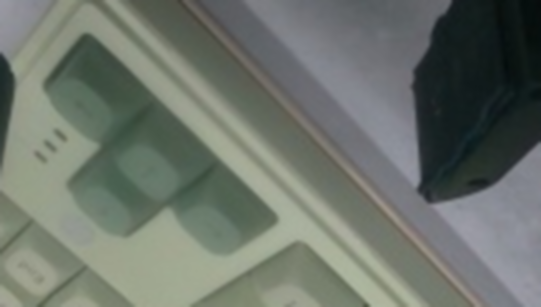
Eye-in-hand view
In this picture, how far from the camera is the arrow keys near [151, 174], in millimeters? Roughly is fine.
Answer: roughly 131 millimeters
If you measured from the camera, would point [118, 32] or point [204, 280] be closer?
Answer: point [118, 32]
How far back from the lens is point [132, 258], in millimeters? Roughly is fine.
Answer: roughly 157 millimeters
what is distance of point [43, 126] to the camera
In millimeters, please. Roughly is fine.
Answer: roughly 142 millimeters
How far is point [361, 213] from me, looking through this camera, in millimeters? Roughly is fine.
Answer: roughly 141 millimeters
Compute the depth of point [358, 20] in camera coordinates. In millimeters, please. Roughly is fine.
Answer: roughly 130 millimeters
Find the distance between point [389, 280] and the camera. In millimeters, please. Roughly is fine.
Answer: roughly 140 millimeters
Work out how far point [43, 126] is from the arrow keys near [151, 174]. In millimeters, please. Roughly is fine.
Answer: roughly 32 millimeters
